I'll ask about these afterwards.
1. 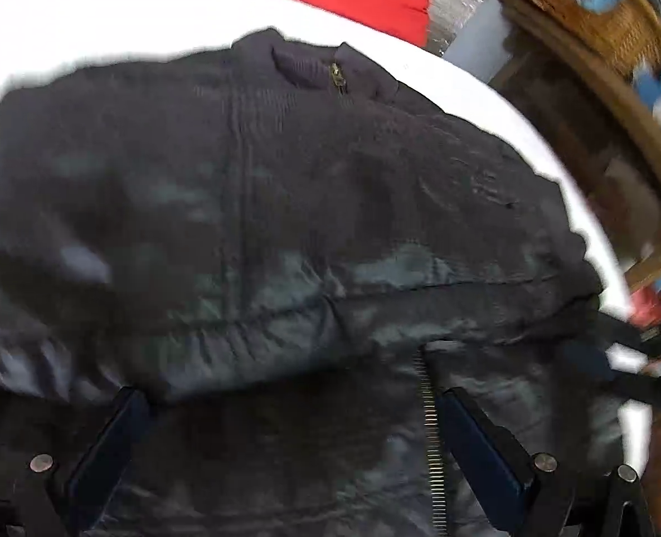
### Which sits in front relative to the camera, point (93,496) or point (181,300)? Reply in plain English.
Point (93,496) is the nearer one.

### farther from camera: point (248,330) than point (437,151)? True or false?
False

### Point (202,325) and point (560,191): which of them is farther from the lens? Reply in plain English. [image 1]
Point (560,191), I'd say.

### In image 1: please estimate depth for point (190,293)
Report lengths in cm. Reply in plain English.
The depth is 12cm.

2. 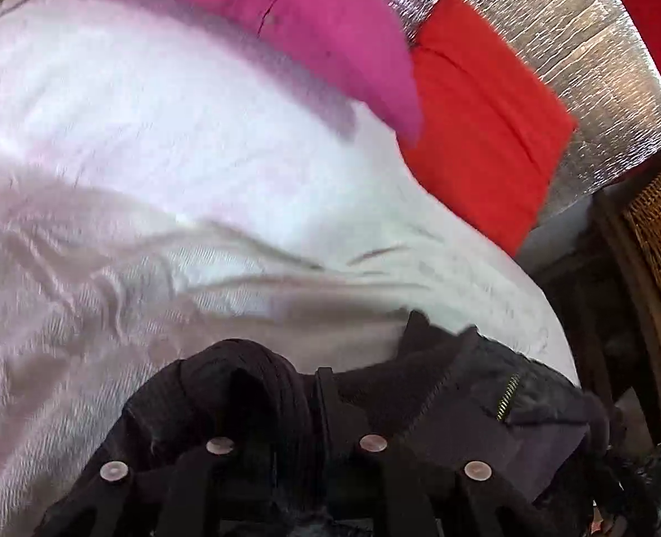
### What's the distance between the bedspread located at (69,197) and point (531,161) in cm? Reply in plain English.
69cm or so.

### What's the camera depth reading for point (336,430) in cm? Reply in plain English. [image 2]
Depth: 8cm.

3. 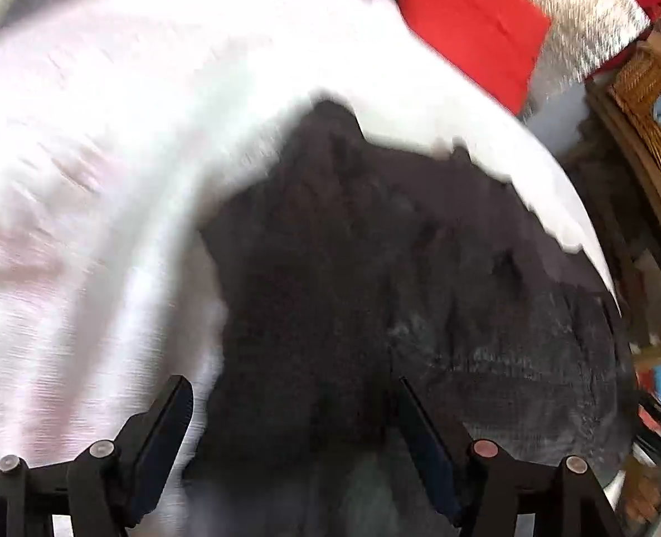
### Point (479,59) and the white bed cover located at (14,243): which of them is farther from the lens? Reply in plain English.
The more distant is point (479,59).

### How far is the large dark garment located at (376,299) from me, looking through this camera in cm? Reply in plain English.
About 15cm from the camera.

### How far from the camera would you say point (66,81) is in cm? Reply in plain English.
17cm from the camera.

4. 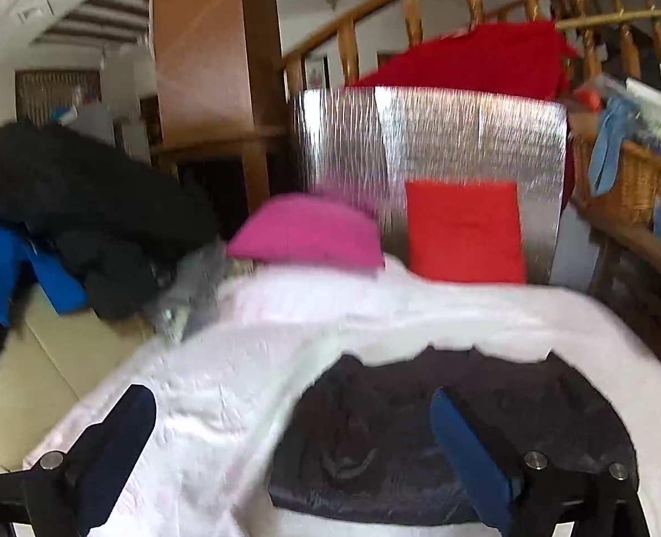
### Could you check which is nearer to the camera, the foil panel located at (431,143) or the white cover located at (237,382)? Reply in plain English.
The nearer one is the white cover.

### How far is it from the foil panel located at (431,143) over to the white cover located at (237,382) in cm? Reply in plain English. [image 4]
It's about 98cm.

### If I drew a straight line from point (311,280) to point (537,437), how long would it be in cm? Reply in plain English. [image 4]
About 62cm.

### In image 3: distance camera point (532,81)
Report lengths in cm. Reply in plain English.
76cm.

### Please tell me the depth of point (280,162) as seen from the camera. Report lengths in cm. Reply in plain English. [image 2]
The camera is 23cm from point (280,162).

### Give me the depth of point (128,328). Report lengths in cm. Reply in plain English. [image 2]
Estimated at 14cm.

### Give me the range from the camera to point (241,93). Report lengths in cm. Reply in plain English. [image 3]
It's 23cm away.

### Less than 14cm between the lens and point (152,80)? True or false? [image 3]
False

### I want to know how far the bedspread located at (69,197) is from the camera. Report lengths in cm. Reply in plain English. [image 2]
Approximately 17cm.

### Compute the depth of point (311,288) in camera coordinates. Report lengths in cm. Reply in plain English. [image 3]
Somewhere near 14cm.

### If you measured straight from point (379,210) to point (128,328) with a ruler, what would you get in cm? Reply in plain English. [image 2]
About 22cm, straight-line.

